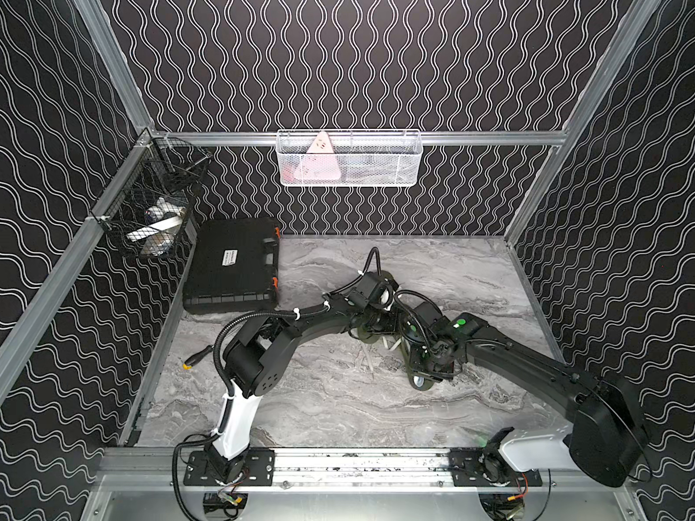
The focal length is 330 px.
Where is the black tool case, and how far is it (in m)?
(234, 265), 1.054 m
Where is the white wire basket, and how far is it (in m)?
(373, 162), 0.966 m
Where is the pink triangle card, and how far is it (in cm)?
(309, 166), 89.7 cm
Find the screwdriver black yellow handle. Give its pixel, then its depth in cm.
(194, 358), 91.5 cm
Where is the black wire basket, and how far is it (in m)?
(148, 209), 0.856 m
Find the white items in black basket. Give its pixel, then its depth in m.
(162, 220), 0.761 m
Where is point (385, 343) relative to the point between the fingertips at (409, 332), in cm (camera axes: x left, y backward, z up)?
5.7, -5.5, -4.3
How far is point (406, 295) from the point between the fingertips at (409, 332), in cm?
12.1
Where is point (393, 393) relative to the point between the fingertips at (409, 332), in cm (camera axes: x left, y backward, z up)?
4.7, 2.3, -15.8
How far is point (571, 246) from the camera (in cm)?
93.5
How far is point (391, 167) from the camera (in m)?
0.97
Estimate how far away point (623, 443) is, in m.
0.44
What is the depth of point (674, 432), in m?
0.64
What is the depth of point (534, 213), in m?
1.13
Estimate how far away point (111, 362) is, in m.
0.81
